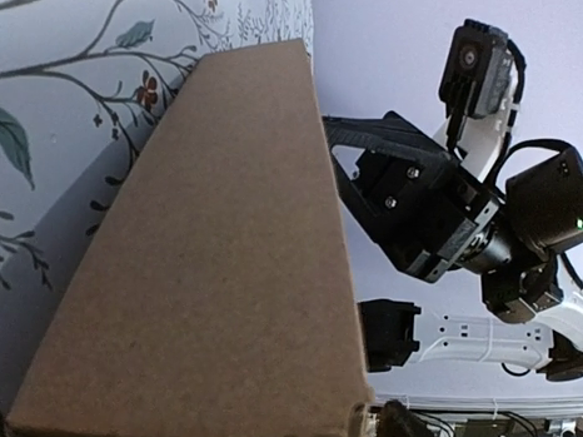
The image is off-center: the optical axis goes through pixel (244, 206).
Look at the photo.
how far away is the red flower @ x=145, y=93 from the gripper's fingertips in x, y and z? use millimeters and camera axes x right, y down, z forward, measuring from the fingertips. -36, -94, 56
